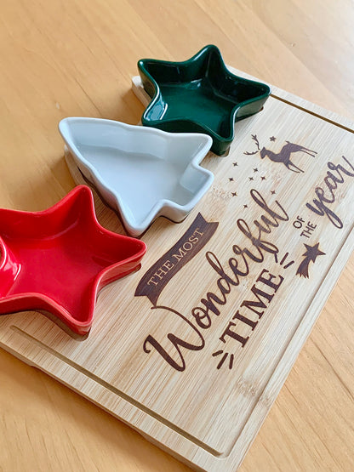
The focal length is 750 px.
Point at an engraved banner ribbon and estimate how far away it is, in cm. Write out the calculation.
Position in the image: (175, 258)
Edges: (140, 296), (213, 222)
Span in pixels = sqrt((213 - 140)^2 + (296 - 222)^2) = 104 px
Real span ≈ 7.0 cm
Depth = focal length * real span / span in pixels = 750 * 7.0 / 104 = 50.5 cm
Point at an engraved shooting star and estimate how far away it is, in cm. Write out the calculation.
Position in the image: (309, 258)
Edges: (299, 275), (317, 242)
Span in pixels = sqrt((317 - 299)^2 + (275 - 242)^2) = 38 px
Real span ≈ 2.6 cm
Depth = focal length * real span / span in pixels = 750 * 2.6 / 38 = 51.3 cm
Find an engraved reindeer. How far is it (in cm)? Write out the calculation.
Position in the image: (282, 154)
Edges: (244, 152), (314, 156)
Span in pixels = sqrt((314 - 244)^2 + (156 - 152)^2) = 70 px
Real span ≈ 5.2 cm
Depth = focal length * real span / span in pixels = 750 * 5.2 / 70 = 55.7 cm
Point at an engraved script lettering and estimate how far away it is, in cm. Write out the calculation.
Position in the image: (225, 284)
Edges: (167, 361), (282, 207)
Span in pixels = sqrt((282 - 167)^2 + (361 - 207)^2) = 192 px
Real span ≈ 13.0 cm
Depth = focal length * real span / span in pixels = 750 * 13.0 / 192 = 50.8 cm
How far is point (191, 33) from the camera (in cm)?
63.3
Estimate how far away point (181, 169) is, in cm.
53.3
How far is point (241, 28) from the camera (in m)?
0.647
